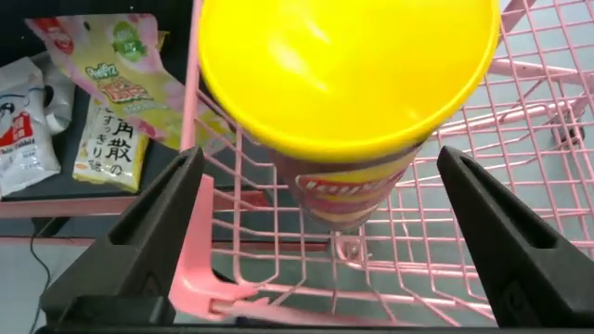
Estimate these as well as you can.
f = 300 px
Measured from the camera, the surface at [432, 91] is 6cm away.
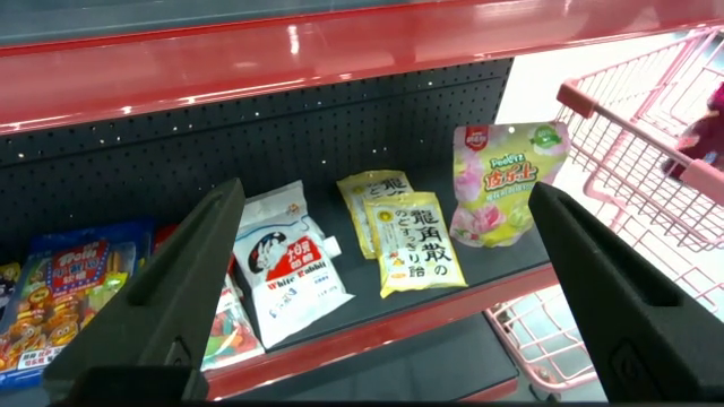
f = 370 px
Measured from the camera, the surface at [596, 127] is 57cm away.
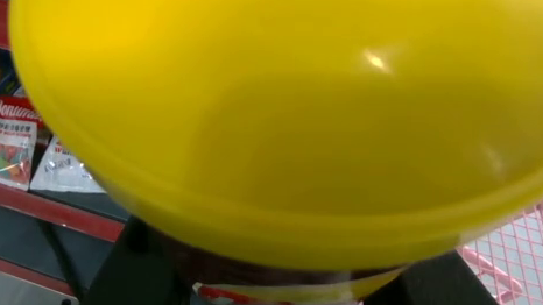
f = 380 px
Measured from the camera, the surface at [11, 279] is 99cm away.
